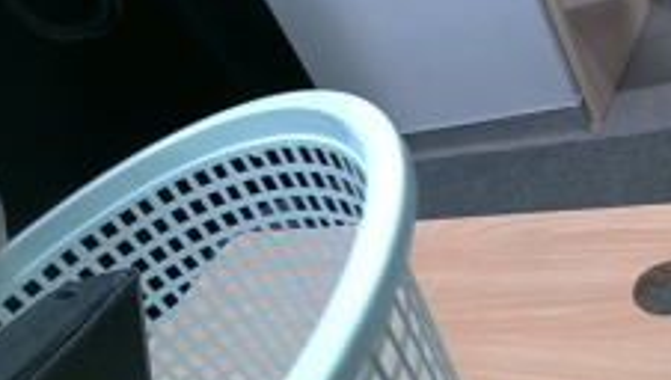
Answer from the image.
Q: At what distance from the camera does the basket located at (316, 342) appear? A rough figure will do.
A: 13 cm.
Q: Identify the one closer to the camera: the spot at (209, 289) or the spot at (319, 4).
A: The spot at (209, 289).
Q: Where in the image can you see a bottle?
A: I don't see a bottle.
